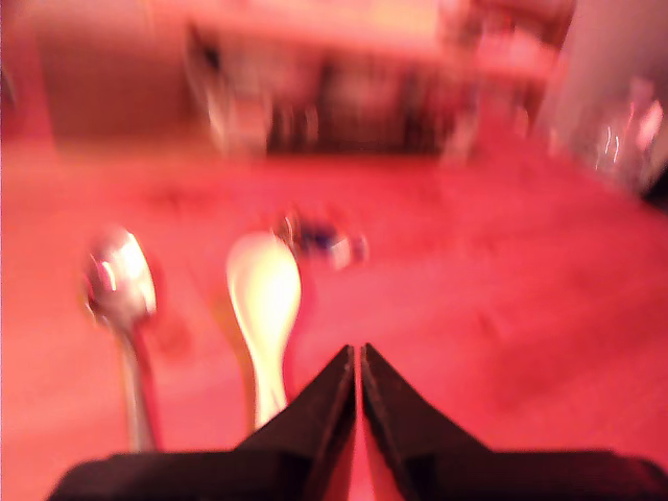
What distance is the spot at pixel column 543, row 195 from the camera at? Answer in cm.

59.7cm

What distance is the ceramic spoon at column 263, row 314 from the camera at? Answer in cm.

28.4cm

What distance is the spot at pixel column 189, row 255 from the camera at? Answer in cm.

33.2cm

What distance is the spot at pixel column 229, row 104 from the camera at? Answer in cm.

43.5cm

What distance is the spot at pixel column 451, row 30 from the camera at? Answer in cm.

47.7cm

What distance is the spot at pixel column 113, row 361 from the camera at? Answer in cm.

25.3cm

